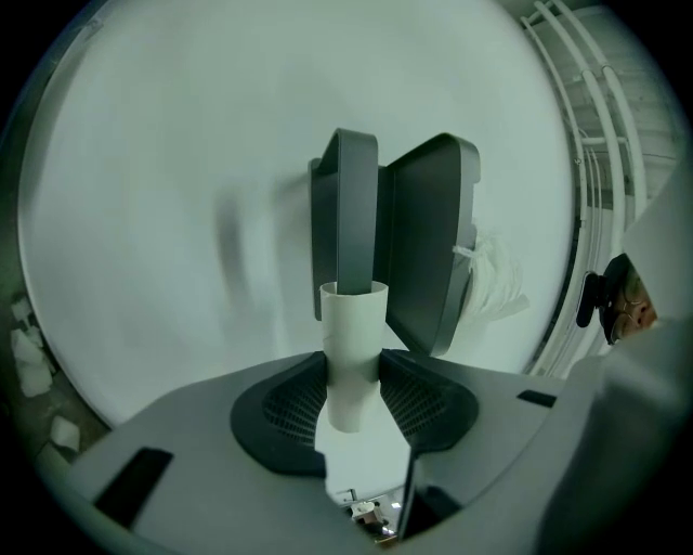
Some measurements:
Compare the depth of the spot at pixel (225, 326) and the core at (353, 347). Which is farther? The spot at pixel (225, 326).
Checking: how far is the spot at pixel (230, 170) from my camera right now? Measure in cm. 10.8cm.
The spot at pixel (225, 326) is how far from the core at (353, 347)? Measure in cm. 14.4cm.
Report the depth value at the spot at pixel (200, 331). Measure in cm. 13.4cm.
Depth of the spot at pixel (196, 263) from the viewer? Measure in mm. 119mm.
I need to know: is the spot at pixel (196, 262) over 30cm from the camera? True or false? False.
